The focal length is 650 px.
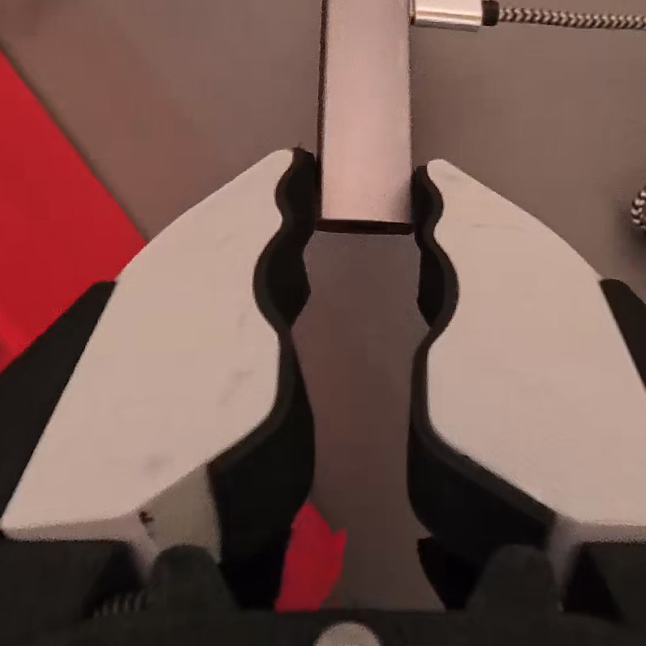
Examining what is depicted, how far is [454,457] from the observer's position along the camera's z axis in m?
0.072

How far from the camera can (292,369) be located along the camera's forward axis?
83 mm

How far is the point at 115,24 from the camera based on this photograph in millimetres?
220

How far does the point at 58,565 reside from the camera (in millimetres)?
67

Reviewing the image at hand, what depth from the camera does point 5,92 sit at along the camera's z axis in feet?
0.688

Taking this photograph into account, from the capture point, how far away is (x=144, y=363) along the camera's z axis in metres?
0.085

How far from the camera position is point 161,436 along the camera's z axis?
0.077m

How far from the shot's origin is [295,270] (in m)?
0.109

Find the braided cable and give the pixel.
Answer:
[643, 20]
